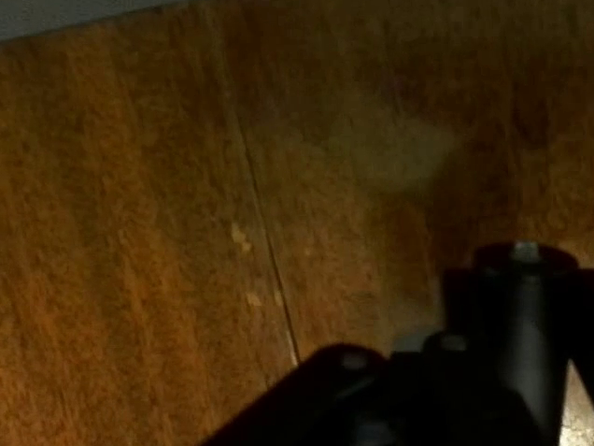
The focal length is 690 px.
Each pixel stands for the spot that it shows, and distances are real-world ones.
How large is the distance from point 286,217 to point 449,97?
0.06 m

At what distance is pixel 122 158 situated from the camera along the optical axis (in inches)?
8.80

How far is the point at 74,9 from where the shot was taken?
39.66 inches

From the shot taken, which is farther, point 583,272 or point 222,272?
point 222,272

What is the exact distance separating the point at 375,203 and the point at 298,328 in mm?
49

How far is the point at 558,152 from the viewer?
19.5 cm

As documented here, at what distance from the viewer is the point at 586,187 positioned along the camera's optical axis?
0.20 m

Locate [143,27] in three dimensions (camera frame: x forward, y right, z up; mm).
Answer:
(214, -45, 58)

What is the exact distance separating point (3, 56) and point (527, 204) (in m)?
0.17

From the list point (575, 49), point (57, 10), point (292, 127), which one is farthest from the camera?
point (57, 10)

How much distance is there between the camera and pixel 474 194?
0.665ft

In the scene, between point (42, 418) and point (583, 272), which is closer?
point (583, 272)

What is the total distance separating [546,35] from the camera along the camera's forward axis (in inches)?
7.46

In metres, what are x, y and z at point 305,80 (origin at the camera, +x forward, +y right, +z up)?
(0.207, 0.003, 0.042)

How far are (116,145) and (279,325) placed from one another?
0.08m

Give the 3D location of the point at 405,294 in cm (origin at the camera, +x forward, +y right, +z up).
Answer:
(21.3, 3.4, -2.2)

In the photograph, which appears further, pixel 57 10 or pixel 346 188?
pixel 57 10

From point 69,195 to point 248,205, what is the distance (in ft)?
0.19

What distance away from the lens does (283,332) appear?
22.5 cm

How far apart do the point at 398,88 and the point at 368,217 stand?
40mm

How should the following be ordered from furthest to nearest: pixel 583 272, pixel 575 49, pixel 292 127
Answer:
1. pixel 292 127
2. pixel 575 49
3. pixel 583 272

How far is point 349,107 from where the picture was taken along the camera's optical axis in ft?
0.67

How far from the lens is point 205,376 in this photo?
0.23 m
